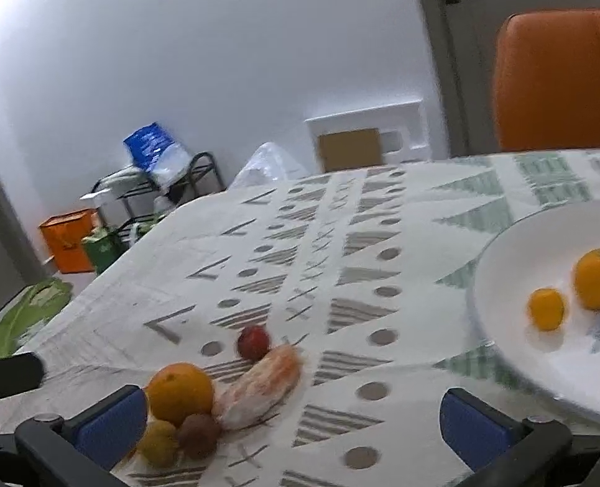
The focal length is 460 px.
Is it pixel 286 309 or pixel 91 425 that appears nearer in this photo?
pixel 91 425

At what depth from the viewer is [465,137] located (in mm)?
1651

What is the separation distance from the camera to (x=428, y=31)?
59.15 inches

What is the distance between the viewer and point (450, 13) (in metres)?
1.44

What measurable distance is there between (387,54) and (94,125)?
1.44 m

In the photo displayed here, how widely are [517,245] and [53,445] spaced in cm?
29.1

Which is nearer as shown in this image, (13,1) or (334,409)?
(334,409)

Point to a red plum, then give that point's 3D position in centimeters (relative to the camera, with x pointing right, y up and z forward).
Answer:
(253, 343), at (-3.1, -6.6, 30.3)

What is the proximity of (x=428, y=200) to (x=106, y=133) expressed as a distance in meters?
2.07

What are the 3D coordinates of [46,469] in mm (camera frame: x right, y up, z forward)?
(-44, -38, 64)

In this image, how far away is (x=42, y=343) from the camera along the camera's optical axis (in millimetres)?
406

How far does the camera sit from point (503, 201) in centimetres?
40.1

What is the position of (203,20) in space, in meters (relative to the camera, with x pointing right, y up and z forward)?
(-0.388, 0.920, 1.716)

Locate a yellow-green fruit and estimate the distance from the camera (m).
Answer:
(161, 444), 0.238 m

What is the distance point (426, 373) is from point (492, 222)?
0.17 meters

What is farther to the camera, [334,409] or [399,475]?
[334,409]

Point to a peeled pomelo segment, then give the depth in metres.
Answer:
[262,388], 0.256 metres

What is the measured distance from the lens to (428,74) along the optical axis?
158.8 cm

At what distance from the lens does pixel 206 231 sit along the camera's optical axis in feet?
1.76

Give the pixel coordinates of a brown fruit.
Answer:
[200, 435]

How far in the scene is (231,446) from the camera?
9.60 inches
